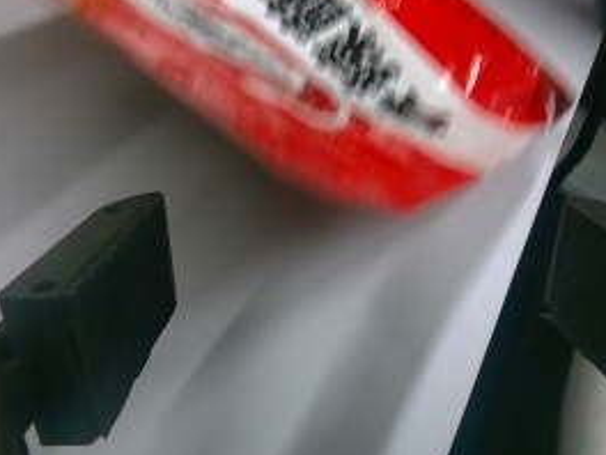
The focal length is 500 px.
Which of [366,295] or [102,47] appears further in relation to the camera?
[102,47]

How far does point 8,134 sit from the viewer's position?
0.146m

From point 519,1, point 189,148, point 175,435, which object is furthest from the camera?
point 519,1

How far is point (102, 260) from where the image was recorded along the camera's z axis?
3.10 inches

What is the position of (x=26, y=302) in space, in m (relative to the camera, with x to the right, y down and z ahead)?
(-0.037, 0.010, 0.068)

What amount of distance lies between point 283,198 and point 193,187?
0.028 m

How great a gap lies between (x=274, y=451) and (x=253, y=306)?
1.50 inches

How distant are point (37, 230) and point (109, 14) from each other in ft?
0.187

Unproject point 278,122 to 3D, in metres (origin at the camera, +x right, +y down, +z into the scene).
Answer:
(-0.006, -0.025, 0.123)

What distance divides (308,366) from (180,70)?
0.081 metres

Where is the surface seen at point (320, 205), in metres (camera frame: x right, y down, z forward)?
(0.006, -0.007, 0.166)

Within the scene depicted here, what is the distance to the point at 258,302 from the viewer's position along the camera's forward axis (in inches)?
5.46

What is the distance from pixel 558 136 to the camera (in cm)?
23.5

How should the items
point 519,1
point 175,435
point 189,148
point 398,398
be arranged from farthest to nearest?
1. point 519,1
2. point 189,148
3. point 398,398
4. point 175,435

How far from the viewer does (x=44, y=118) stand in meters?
0.153

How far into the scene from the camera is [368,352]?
140mm

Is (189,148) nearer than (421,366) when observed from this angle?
No

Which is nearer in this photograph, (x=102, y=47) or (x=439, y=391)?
(x=439, y=391)

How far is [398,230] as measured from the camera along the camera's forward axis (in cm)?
16.9

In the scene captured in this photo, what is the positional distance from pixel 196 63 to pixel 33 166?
5.9 centimetres

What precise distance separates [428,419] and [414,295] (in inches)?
1.52

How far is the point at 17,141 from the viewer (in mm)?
145

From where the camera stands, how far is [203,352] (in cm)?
12.6
